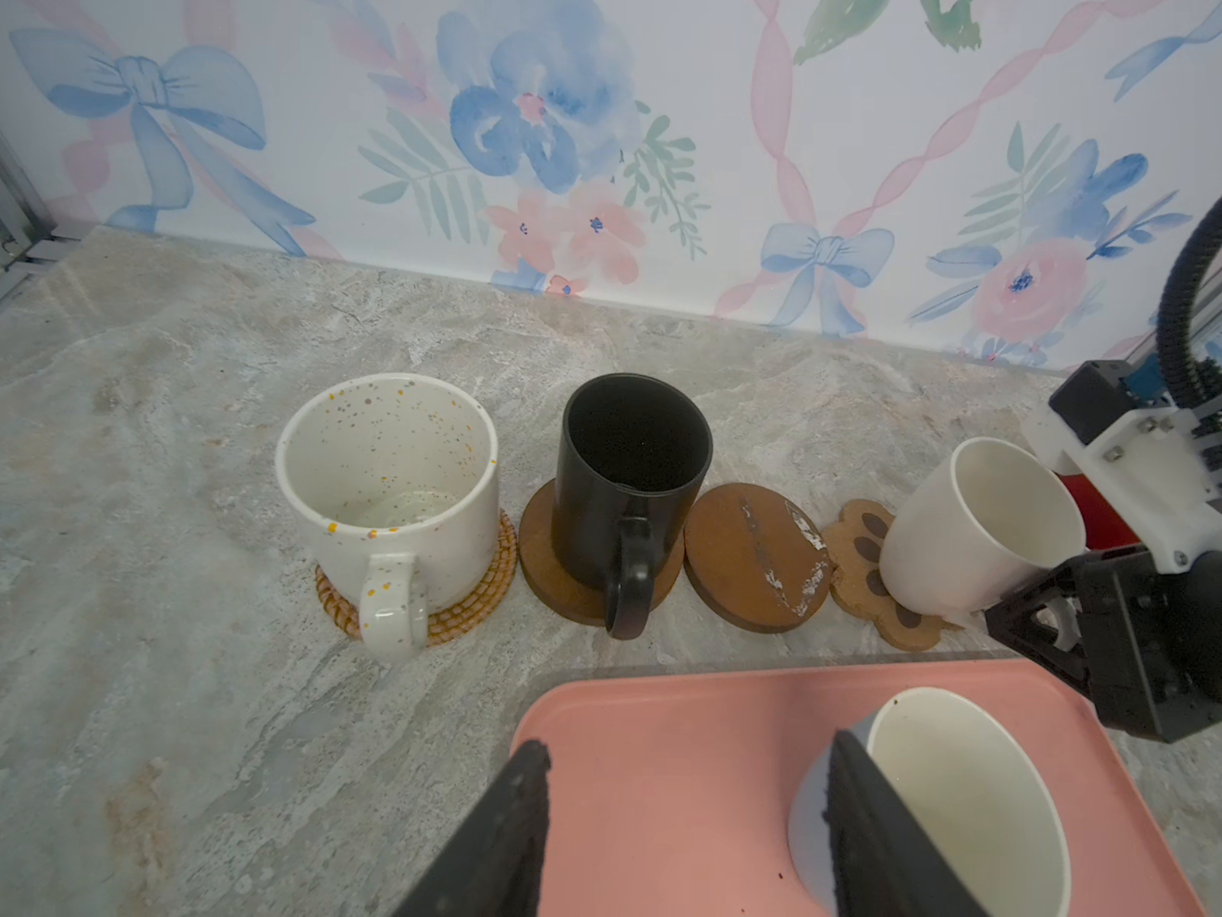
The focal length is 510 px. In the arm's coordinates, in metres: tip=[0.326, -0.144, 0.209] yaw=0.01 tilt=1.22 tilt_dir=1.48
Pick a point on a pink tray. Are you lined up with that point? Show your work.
Pink tray: pixel (673, 738)
Spot straight below the gripper: (577, 881)
Offset right in the picture ≈ 0.045 m
Offset up in the picture ≈ 0.060 m
Picture right, in the arm's axes = (cos(yaw), sin(yaw)) = (cos(0.01), sin(0.01)) = (1.000, 0.010)
Picture up, in the arm's axes = (-sin(yaw), cos(yaw)) = (-0.010, 1.000)
Move = offset right × picture right + offset up × picture up = 0.045 × (1.000, 0.010) + 0.060 × (-0.010, 1.000) = (0.044, 0.060) m
Target = tip + move = (0.326, -0.144) + (0.044, 0.060) = (0.370, -0.084) m
Distance to move = √(0.044² + 0.060²) = 0.074 m
Lined up (within 0.02 m)? 0.074 ≥ 0.02, so no
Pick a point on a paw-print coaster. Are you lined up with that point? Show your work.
Paw-print coaster: pixel (861, 547)
Spot straight below the gripper: (577, 881)
Offset right in the picture ≈ 0.191 m
Offset up in the picture ≈ 0.194 m
Picture right, in the arm's axes = (cos(yaw), sin(yaw)) = (cos(0.01), sin(0.01)) = (1.000, 0.010)
Picture up, in the arm's axes = (-sin(yaw), cos(yaw)) = (-0.010, 1.000)
Move = offset right × picture right + offset up × picture up = 0.191 × (1.000, 0.010) + 0.194 × (-0.010, 1.000) = (0.189, 0.196) m
Target = tip + move = (0.326, -0.144) + (0.189, 0.196) = (0.515, 0.052) m
Distance to move = √(0.189² + 0.196²) = 0.272 m
Lined up (within 0.02 m)? 0.272 ≥ 0.02, so no
